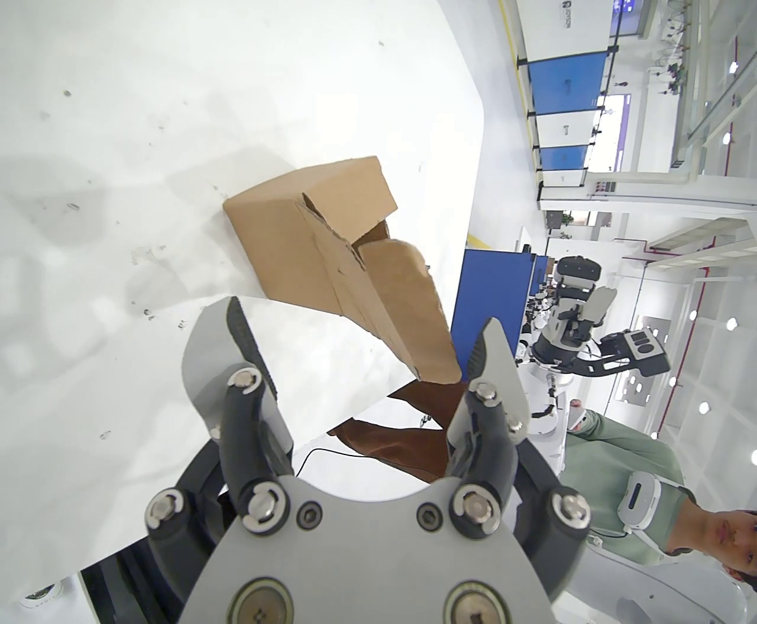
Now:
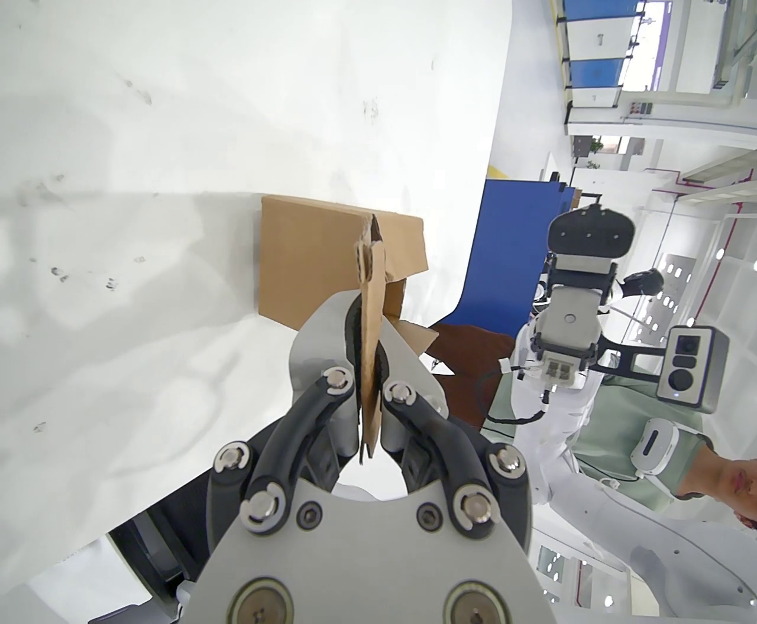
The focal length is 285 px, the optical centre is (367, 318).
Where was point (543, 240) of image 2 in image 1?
[520, 305]
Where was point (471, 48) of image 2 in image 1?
[448, 153]
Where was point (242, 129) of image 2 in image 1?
hidden
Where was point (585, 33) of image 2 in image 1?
[552, 125]
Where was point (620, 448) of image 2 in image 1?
[607, 503]
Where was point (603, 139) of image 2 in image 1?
[573, 213]
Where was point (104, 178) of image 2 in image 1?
[187, 249]
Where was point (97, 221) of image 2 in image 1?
[177, 278]
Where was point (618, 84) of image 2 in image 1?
[584, 166]
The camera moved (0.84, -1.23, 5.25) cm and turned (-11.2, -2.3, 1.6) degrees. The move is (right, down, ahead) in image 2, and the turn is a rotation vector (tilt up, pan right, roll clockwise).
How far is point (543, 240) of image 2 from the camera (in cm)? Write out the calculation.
Match in image 1: (520, 305)
Lens distortion: small
With the camera's turn undone = (520, 305) rotated by (11.2, 2.3, -1.6) degrees = (539, 242)
Shift in x = 539 - 543 = -4 px, too small to triangulate
Depth by eye ≈ 94.8 cm
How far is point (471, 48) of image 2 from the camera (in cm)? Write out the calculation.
Match in image 1: (448, 153)
Lens distortion: too large to triangulate
Depth by eye ≈ 37.4 cm
